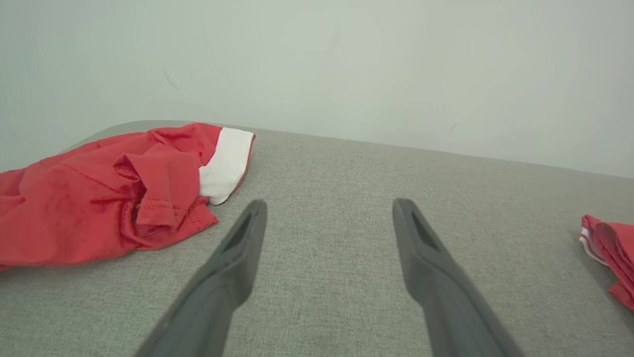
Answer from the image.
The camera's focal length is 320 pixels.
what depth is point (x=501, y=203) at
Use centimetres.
That's 34.9 centimetres.
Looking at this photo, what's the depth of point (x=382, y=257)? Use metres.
That's 0.257 metres.
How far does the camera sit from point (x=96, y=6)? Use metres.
Roughly 0.588 metres from the viewpoint.
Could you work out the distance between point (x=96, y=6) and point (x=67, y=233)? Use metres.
~0.565 metres
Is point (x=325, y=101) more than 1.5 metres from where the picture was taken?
Nope
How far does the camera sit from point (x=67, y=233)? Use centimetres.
That's 21.4 centimetres.
